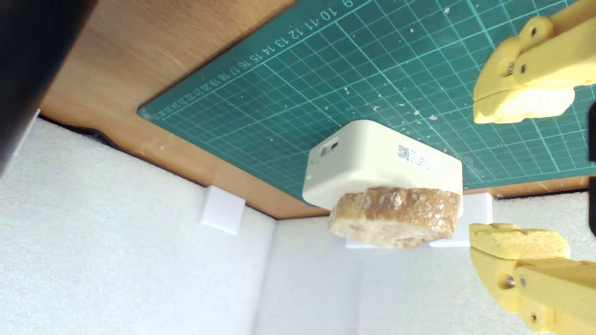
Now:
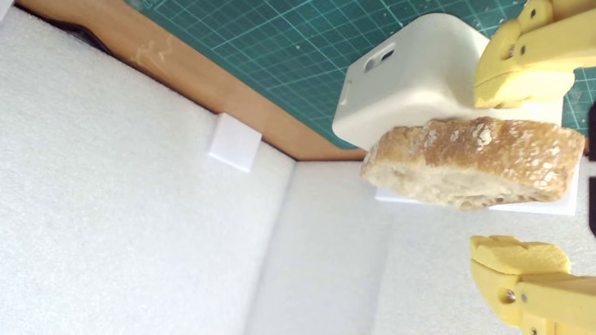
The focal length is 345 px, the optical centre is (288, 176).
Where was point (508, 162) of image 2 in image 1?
[413, 215]
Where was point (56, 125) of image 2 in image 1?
[75, 211]
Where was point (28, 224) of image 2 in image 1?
[53, 298]
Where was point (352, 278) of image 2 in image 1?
[334, 319]
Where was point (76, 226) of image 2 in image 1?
[92, 296]
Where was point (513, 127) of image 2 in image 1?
[414, 193]
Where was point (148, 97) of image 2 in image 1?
[150, 180]
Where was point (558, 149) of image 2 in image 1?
[443, 205]
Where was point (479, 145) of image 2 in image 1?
[395, 205]
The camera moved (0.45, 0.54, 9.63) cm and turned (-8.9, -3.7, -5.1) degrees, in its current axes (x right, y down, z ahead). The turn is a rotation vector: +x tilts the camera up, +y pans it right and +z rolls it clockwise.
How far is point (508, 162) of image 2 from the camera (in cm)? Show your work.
Match in image 1: (413, 215)
Lens distortion: small
With the camera's turn undone = (413, 215) rotated by (8.9, 3.7, 5.1) degrees = (436, 174)
Shift in x = 436 - 508 = -72 px
Pixels from centre = 436 - 288 = 148 px
Depth = (focal length * move right - pixels from centre * move ahead) / shift = (345 * 0.45 - 148 * 9.63) / (-72) = (155.25 - 1425.24) / (-72) = -1269.99 / (-72) = 17.6 cm
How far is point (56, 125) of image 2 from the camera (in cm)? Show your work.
Match in image 1: (75, 211)
Lens distortion: small
With the camera's turn undone = (75, 211) rotated by (8.9, 3.7, 5.1) degrees = (105, 140)
Shift in x = 105 - 56 = 49 px
Pixels from centre = 105 - 288 = -183 px
Depth = (focal length * move right - pixels from centre * move ahead) / shift = (345 * 0.45 - (-183) * 9.63) / 49 = (155.25 - (-1762.29)) / 49 = 1917.54 / 49 = 39.1 cm
